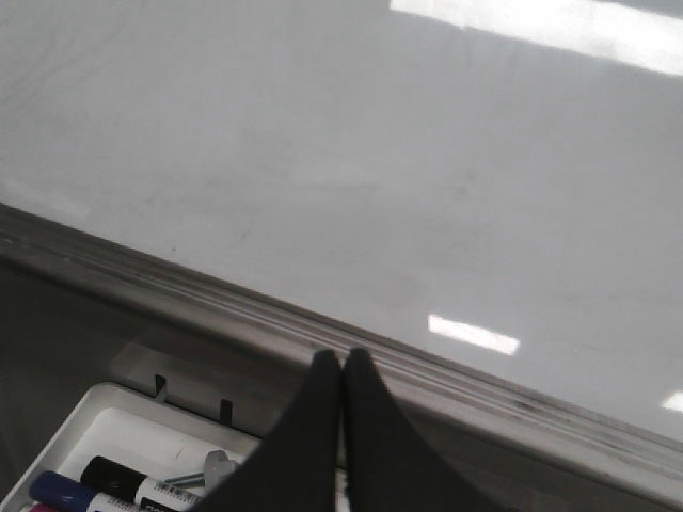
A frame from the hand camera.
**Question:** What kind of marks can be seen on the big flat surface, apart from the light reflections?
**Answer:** Faint grey smudges

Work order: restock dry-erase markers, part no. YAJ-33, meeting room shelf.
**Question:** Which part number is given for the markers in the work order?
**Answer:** YAJ-33

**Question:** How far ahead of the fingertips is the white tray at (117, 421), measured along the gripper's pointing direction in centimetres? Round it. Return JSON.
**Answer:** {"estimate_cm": 15}

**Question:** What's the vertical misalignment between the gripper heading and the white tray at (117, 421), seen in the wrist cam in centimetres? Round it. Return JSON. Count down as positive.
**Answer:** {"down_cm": 13}

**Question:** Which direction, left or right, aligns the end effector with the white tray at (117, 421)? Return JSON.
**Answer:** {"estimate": "left"}

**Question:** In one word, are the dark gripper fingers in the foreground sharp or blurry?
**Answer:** Blurry

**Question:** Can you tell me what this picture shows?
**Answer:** It shows a pale, smudged board with a metal edge, below which a white tray holds markers and a small grey item, with dark gripper fingers in front.

